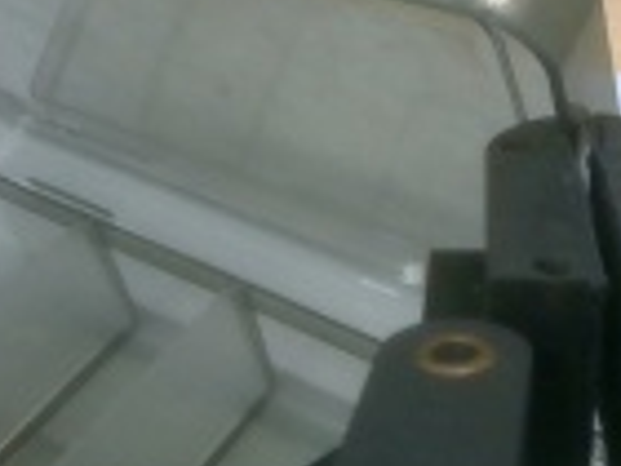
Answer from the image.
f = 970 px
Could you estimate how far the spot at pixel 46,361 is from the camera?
about 265mm

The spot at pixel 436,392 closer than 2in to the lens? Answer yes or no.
no

